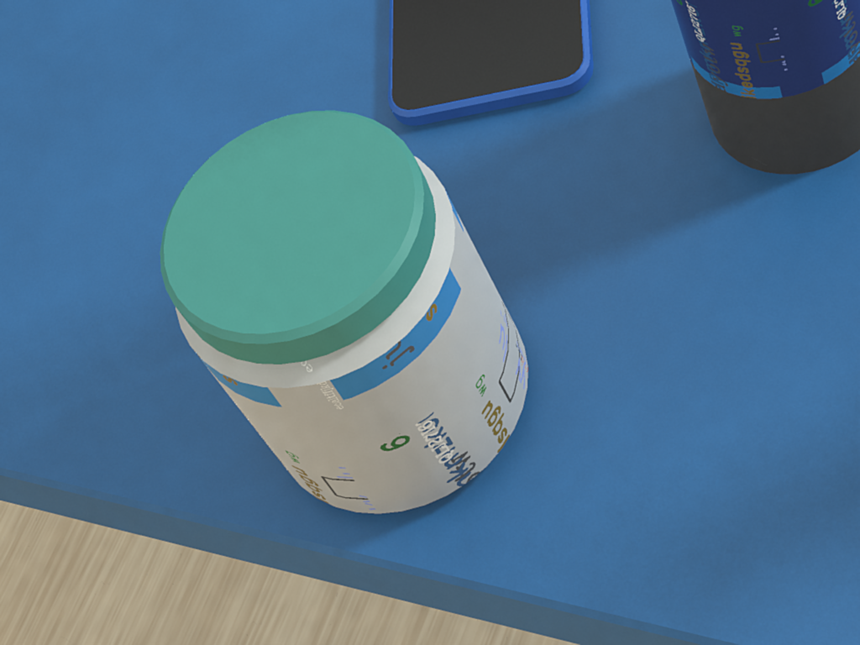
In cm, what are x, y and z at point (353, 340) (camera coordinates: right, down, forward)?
(-2.1, 0.5, 53.7)

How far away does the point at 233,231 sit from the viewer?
21.87 inches

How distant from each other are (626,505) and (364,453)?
8.1cm

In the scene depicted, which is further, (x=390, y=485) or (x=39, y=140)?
(x=39, y=140)

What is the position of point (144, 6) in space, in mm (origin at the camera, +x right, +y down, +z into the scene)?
(-112, -124, 773)

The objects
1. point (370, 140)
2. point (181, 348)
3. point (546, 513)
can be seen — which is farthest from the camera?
point (181, 348)

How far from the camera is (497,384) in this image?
1.944 feet

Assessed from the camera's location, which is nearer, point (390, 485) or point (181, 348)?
point (390, 485)

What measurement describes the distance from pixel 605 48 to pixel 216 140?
14.7 cm

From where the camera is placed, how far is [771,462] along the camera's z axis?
583 mm

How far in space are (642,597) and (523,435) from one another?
0.069 meters

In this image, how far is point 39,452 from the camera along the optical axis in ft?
2.198

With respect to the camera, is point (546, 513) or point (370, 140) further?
point (546, 513)

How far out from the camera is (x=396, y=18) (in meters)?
0.715

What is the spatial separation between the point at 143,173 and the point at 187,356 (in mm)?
88

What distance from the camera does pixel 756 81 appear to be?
1.961ft

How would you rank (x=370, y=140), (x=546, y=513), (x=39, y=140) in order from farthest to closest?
1. (x=39, y=140)
2. (x=546, y=513)
3. (x=370, y=140)

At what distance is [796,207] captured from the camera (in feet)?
2.060

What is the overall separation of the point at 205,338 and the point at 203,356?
0.011m

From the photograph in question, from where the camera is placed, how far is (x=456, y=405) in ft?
1.893

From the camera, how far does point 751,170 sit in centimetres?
64.1

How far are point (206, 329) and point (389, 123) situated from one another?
181 millimetres

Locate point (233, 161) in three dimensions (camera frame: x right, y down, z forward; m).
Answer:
(-0.057, -0.047, 0.570)
